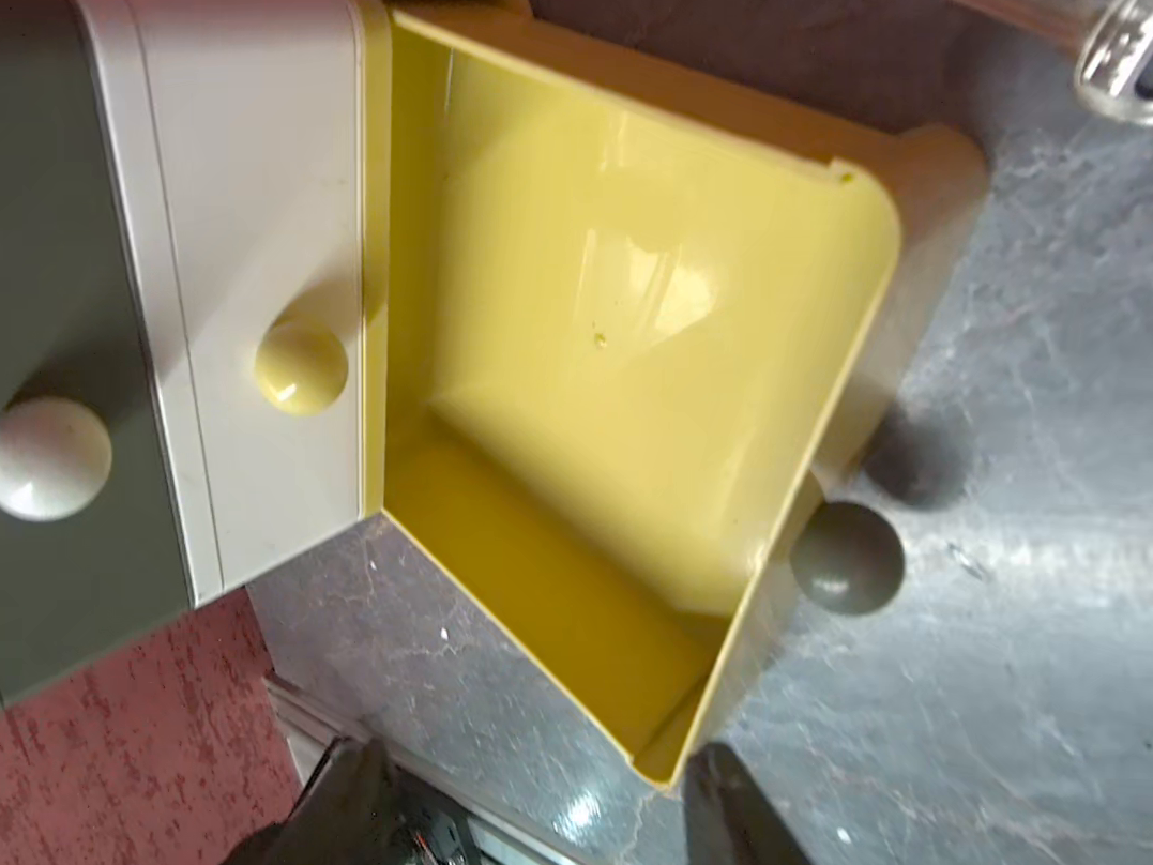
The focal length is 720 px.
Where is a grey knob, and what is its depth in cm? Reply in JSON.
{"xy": [847, 546], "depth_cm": 18.8}
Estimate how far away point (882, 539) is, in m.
0.188
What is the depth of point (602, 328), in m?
0.277
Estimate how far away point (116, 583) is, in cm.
23.3
